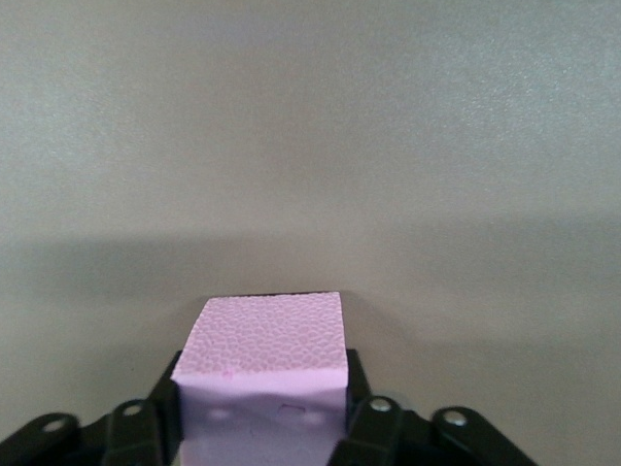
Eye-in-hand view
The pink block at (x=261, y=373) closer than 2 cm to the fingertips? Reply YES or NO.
NO

